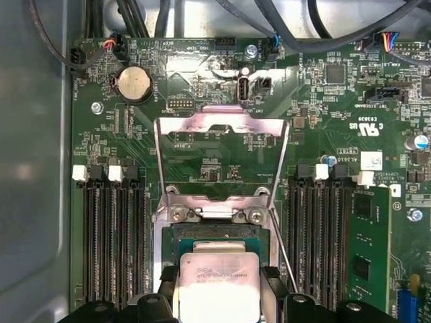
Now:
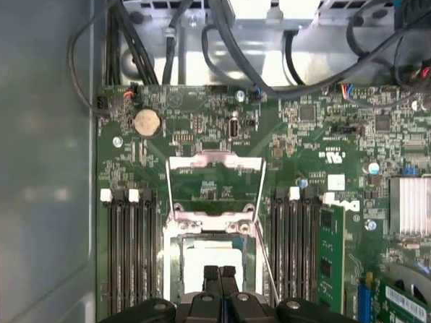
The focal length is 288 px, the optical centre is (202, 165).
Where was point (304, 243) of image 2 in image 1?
[331, 236]
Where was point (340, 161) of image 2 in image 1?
[376, 134]
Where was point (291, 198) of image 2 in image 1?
[318, 178]
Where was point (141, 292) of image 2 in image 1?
[125, 296]
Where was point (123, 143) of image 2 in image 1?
[104, 110]
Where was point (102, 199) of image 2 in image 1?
[75, 177]
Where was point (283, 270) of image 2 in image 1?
[304, 271]
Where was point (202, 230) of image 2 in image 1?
[203, 219]
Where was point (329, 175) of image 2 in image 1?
[362, 152]
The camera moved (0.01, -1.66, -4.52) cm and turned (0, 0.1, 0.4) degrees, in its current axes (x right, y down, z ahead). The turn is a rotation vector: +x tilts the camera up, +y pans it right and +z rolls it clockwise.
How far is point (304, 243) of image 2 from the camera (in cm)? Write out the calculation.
In image 1: (331, 236)
Lens distortion: small
Without the rotation = (331, 236) rotated by (0, -0.1, -0.4) degrees = (331, 235)
Disparity in x = 331 − 304 = 27 px
Pixels from centre = 331 − 202 = 129 px
Depth = (focal length × move right − pixels from centre × move ahead) ÷ disparity = (288 × 0.01 − 129 × (-4.52)) ÷ 27 = (2.88 − (-583.08)) ÷ 27 = 585.96 ÷ 27 = 21.7 cm
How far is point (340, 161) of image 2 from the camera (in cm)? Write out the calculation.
In image 1: (376, 134)
Lens distortion: small
Without the rotation = (376, 134) rotated by (0, -0.1, -0.4) degrees = (375, 133)
Disparity in x = 375 − 340 = 35 px
Pixels from centre = 375 − 202 = 173 px
Depth = (focal length × move right − pixels from centre × move ahead) ÷ disparity = (288 × 0.01 − 173 × (-4.52)) ÷ 35 = (2.88 − (-781.96)) ÷ 35 = 784.84 ÷ 35 = 22.4 cm
